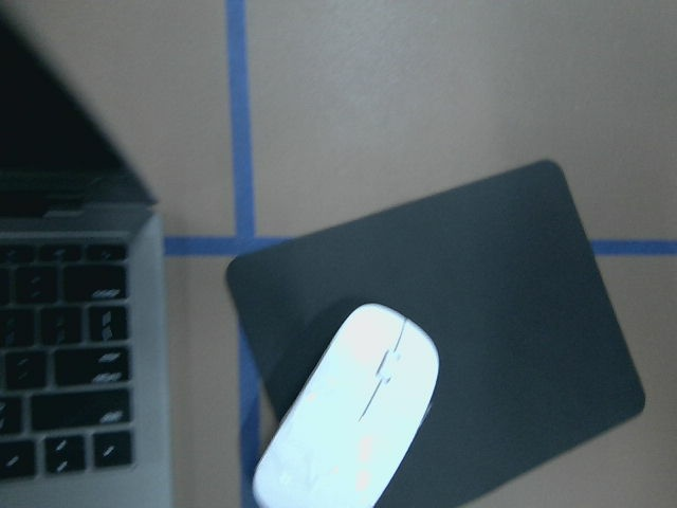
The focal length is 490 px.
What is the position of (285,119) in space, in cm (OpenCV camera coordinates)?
(-2.9, -7.4, 26.7)

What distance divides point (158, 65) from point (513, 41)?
0.211 metres

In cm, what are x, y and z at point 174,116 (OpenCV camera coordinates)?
(-8.5, -7.2, 25.3)

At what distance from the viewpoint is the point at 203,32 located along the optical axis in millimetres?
259

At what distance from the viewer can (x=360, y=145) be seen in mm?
276

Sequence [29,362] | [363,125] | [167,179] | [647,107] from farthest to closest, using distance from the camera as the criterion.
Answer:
1. [647,107]
2. [363,125]
3. [167,179]
4. [29,362]

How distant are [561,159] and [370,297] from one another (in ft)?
0.498

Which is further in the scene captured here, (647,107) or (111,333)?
(647,107)

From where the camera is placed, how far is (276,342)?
256mm

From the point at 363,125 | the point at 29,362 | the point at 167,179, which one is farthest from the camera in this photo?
the point at 363,125

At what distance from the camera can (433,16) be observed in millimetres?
293

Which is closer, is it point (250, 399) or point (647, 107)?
point (250, 399)

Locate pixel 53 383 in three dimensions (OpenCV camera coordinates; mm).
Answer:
(-130, 58, 224)

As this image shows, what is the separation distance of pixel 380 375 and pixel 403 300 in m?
0.043

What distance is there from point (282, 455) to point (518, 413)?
5.45 inches

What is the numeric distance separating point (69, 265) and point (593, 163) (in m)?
0.307

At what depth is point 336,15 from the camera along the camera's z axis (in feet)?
0.913

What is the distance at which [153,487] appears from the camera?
0.762 feet

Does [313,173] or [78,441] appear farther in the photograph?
[313,173]

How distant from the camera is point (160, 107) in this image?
25.1 centimetres

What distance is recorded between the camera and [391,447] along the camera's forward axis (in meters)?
0.262

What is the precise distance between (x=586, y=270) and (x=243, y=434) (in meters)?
0.225

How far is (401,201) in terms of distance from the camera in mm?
279
